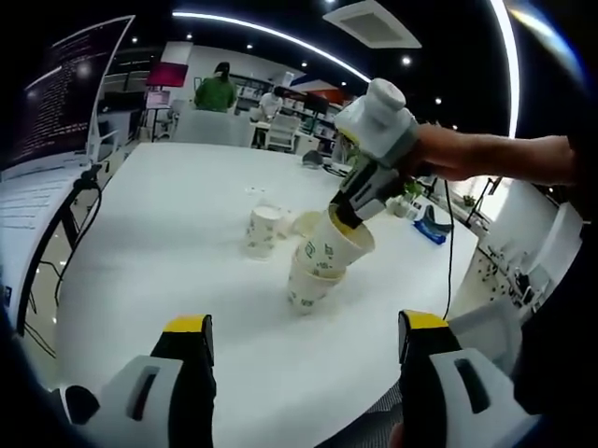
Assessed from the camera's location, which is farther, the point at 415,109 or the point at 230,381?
the point at 415,109

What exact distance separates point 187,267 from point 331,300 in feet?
0.83

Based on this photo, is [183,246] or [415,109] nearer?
[183,246]

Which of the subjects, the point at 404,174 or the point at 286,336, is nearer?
the point at 404,174

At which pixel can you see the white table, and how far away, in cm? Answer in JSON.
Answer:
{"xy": [159, 243], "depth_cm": 29.7}

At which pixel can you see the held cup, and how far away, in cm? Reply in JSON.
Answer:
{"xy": [329, 246], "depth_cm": 21.8}

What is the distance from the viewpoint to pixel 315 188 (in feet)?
2.64

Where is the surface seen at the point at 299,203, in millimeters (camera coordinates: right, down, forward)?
(-15, -64, 623)

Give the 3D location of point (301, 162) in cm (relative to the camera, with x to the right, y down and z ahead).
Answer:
(-1.6, -36.2, 112.9)

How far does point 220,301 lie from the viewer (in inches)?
10.10

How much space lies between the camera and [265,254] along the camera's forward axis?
14.06 inches

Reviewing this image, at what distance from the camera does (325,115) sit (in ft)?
15.96

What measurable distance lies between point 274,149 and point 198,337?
3153 millimetres

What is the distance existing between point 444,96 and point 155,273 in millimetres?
5177

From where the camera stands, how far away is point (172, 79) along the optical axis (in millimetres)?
1582

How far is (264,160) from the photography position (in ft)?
3.13

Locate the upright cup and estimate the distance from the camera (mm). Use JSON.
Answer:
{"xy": [306, 286], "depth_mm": 252}

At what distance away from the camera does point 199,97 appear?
5.425ft

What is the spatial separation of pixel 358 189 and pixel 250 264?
0.23 metres

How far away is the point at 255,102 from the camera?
4.02 metres
